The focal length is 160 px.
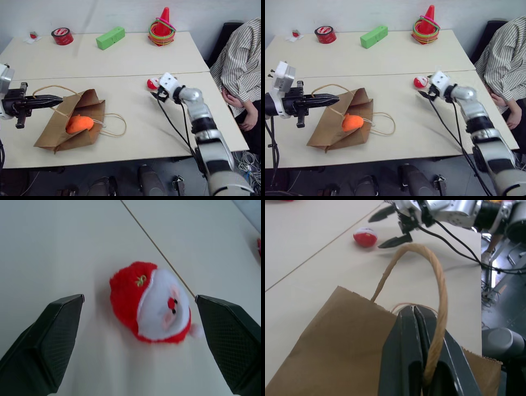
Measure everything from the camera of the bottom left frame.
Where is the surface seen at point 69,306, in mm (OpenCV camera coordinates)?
(-29, 4, 78)

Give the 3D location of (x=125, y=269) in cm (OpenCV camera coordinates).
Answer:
(-0.3, -2.5, 14.1)

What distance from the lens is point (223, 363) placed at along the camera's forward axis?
0.073 m

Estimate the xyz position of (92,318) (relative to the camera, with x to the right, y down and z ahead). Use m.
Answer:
(-0.032, 0.018, 0.142)

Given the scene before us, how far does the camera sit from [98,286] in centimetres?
15.4

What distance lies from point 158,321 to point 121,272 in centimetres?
5.1

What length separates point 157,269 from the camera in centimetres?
13.9

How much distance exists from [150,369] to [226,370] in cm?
8.4

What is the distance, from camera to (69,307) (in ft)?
0.258

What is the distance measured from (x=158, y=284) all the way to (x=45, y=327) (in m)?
0.092

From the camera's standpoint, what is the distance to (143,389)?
13.3 centimetres

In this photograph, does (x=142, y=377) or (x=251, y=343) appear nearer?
(x=251, y=343)

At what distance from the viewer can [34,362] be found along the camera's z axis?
56 millimetres

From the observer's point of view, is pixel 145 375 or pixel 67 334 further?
pixel 145 375

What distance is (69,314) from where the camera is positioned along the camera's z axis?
78mm

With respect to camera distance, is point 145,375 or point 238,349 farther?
point 145,375

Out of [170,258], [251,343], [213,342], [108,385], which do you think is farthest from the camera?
[170,258]

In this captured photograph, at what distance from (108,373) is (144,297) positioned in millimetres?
66

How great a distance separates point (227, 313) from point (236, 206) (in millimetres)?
616

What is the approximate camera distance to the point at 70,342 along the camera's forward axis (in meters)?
0.080

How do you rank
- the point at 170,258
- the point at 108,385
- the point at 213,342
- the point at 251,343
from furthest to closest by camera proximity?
the point at 170,258 → the point at 108,385 → the point at 213,342 → the point at 251,343

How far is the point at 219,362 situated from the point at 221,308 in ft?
0.087

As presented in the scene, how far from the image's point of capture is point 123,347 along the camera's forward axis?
144 millimetres
